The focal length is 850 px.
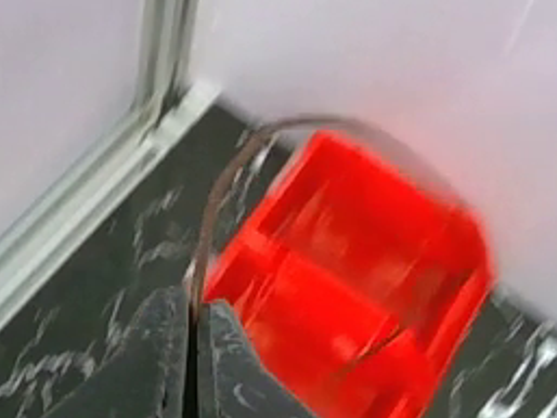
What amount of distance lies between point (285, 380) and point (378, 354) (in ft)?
0.257

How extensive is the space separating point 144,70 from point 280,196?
0.624 ft

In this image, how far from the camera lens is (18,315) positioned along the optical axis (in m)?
0.618

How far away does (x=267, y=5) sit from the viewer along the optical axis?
62.3cm

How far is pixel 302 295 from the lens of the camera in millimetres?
600

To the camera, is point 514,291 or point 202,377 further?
point 514,291

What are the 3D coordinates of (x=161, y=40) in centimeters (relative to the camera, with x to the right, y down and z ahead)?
(-9.7, -13.8, 68.7)

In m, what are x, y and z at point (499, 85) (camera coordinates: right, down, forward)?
(0.140, -0.079, 0.553)

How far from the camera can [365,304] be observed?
1.927 ft

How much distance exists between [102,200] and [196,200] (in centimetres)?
7.7

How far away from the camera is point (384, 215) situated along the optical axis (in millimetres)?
690

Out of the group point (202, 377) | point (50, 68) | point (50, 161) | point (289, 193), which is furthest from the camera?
point (50, 161)

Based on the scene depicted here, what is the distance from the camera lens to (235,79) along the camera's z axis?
71.2 cm

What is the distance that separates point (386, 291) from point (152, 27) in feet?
0.932

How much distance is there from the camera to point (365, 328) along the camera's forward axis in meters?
0.592

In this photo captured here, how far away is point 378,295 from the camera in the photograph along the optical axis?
2.248 feet

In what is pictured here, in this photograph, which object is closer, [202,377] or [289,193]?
[202,377]
